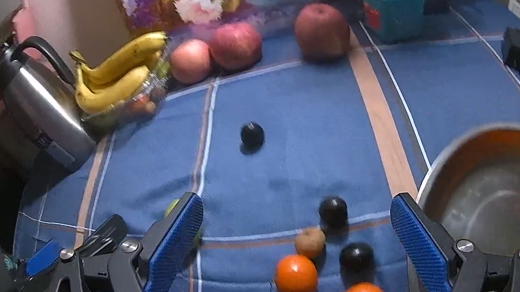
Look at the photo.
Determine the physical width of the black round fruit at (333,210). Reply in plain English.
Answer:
The black round fruit at (333,210) has a width of 0.9 inches.
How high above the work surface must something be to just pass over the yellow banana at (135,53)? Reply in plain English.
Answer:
Measured up from the work surface, the highest point of the yellow banana at (135,53) is at 3.8 inches.
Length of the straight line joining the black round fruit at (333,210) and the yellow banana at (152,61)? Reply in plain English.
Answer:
The distance of the black round fruit at (333,210) from the yellow banana at (152,61) is about 13.4 inches.
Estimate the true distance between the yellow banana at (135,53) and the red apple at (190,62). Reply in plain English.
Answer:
The yellow banana at (135,53) and the red apple at (190,62) are 3.7 inches apart.
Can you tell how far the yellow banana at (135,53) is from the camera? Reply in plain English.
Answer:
The distance between the lens and the yellow banana at (135,53) is 11.9 inches.
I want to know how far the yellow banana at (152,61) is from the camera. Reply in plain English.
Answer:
The depth of the yellow banana at (152,61) is 13.1 inches.
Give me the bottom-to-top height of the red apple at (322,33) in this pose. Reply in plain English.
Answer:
In this pose, the height of the red apple at (322,33) is 2.5 inches.
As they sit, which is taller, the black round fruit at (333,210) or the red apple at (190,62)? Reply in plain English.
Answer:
The one that's taller is the red apple.
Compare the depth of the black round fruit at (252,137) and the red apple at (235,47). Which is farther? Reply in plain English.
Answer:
Measured from the camera, the farther of the black round fruit at (252,137) and the red apple at (235,47) is the red apple.
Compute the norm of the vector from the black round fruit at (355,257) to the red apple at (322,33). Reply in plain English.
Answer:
As the crow flies, the black round fruit at (355,257) to the red apple at (322,33) is 9.9 inches.
